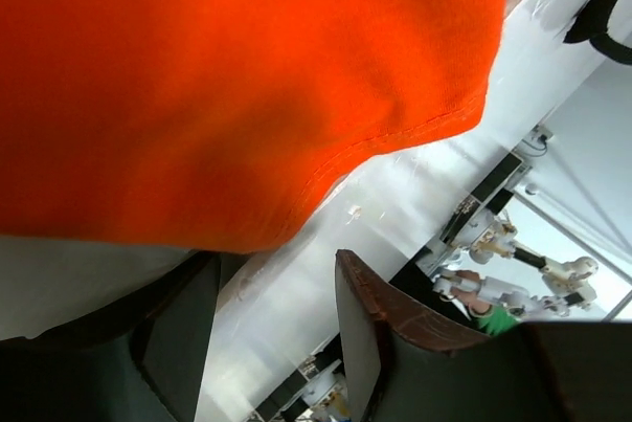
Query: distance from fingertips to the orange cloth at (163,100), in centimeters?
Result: Looks like 9.2 centimeters.
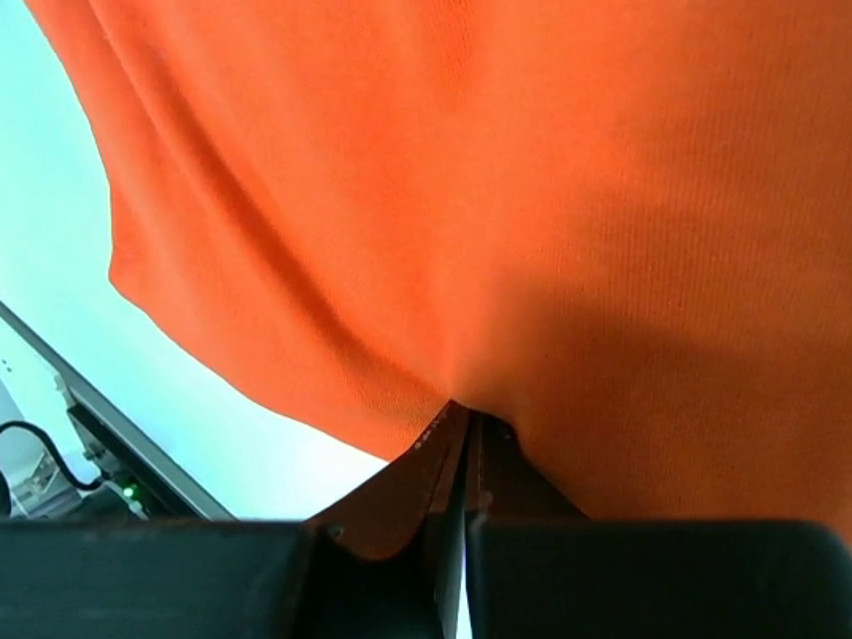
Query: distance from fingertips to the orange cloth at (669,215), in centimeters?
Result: Looks like 7.4 centimeters.
